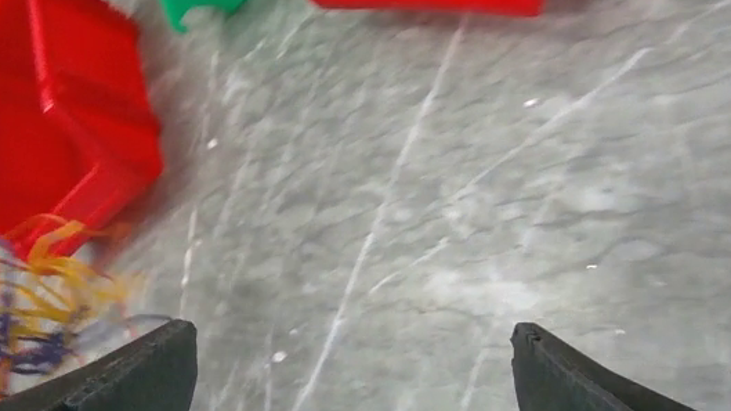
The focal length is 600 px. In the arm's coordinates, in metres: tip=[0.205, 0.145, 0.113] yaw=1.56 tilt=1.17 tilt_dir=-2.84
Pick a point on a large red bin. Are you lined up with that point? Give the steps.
Large red bin: at (60, 103)
Spot straight below the gripper: (524, 347)
Offset right in the image ≈ -0.234 m
Offset up in the image ≈ 0.139 m
Image right, in the arm's axes = (cos(yaw), sin(yaw)) = (cos(1.56), sin(1.56)) = (0.011, 1.000)
Image up, in the arm's axes = (-sin(yaw), cos(yaw)) = (-1.000, 0.011)
Move = offset right × image right + offset up × image up = -0.234 × (0.011, 1.000) + 0.139 × (-1.000, 0.011) = (-0.142, -0.232) m
Target = tip + move = (0.205, 0.145) + (-0.142, -0.232) = (0.063, -0.087) m
Distance to move = √((-0.142)² + (-0.232)²) = 0.272 m
Lined up (within 0.02 m)? 0.272 ≥ 0.02, so no
